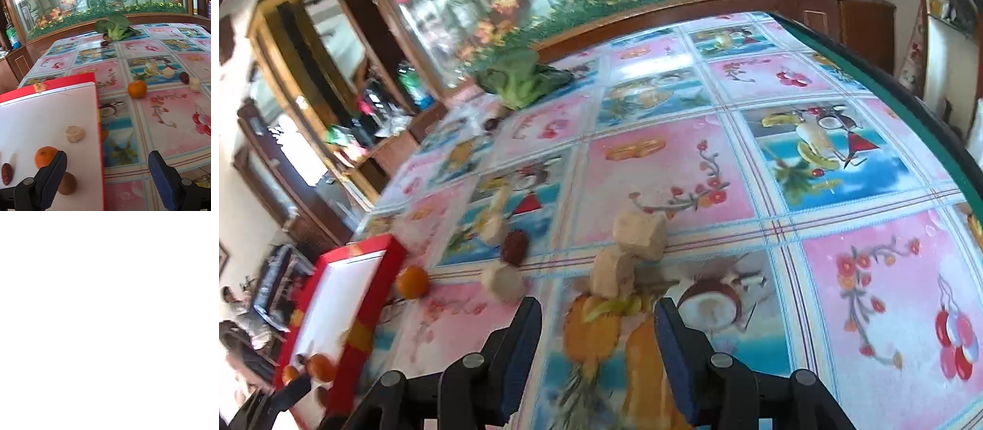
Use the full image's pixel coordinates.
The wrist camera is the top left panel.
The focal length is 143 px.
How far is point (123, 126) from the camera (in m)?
0.194
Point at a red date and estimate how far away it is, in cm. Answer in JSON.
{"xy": [5, 173], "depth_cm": 14.2}
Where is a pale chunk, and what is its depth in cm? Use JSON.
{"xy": [74, 134], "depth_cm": 17.6}
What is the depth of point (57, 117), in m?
0.221
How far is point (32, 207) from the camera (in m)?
0.051
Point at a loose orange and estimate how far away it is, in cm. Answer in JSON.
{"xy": [137, 89], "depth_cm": 21.1}
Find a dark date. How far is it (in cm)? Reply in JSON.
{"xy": [184, 77], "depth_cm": 23.1}
